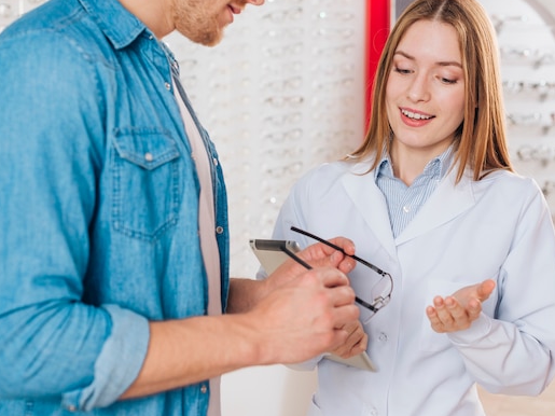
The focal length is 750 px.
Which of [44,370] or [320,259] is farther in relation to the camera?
[320,259]

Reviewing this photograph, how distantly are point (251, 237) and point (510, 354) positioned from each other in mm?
1512

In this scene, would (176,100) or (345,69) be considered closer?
(176,100)

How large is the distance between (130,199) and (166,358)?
0.66 ft

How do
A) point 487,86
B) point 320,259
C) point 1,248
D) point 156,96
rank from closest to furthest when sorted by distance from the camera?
point 1,248 → point 156,96 → point 320,259 → point 487,86

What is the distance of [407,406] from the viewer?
1485mm

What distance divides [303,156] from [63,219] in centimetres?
221

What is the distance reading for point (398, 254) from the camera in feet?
5.09

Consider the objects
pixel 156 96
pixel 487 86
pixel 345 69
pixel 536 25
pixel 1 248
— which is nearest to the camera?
pixel 1 248

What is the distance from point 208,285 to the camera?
1115 mm

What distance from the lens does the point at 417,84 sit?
1.59 meters

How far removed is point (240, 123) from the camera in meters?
2.87

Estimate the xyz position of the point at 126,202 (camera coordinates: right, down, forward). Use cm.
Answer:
(-19, -1, 93)

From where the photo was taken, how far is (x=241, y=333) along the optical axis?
912 millimetres

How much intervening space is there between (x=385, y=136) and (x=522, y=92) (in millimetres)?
2764

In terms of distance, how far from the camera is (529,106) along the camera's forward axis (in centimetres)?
423

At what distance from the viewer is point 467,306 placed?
126 cm

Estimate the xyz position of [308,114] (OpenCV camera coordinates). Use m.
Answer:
(0.13, -0.38, 3.03)

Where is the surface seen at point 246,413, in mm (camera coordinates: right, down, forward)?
(-106, 693, 2533)

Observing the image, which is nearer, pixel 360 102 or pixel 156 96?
pixel 156 96

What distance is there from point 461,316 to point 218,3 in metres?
0.64

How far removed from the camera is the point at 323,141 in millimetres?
3076

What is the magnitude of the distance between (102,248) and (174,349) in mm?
162
